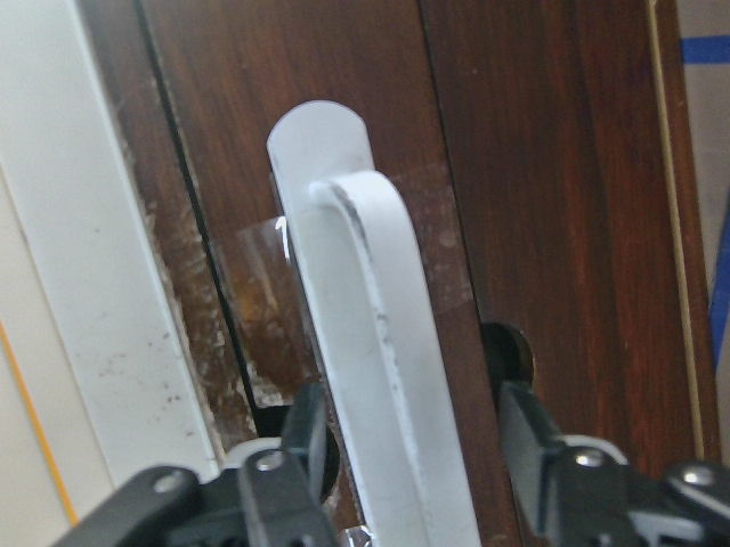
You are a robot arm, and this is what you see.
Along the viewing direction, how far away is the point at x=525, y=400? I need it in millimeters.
about 135 mm
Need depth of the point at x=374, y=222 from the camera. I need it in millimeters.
about 127 mm
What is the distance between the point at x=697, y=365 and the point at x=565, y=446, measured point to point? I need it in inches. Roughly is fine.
about 6 in
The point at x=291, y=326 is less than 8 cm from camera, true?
no
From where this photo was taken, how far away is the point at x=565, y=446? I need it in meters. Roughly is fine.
about 0.11 m
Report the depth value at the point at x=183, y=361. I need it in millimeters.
about 149 mm
